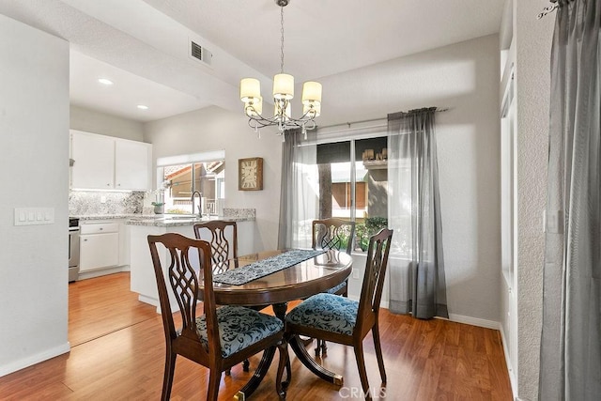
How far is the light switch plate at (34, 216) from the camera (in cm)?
216.8
